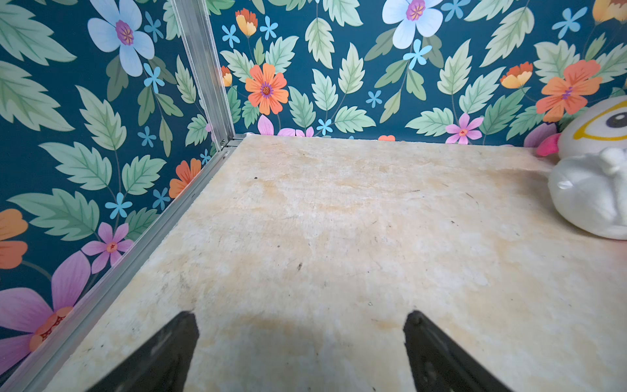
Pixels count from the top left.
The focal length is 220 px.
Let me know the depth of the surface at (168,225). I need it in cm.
Close to 32.1 centimetres.
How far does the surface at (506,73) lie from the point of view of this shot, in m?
Somewhere near 0.346 metres.
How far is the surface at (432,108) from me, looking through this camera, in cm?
I'd estimate 39.0 centimetres.
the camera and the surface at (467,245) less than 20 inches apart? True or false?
true
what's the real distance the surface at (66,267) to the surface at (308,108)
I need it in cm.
Looks like 39.8 centimetres.
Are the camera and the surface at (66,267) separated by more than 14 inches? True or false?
false
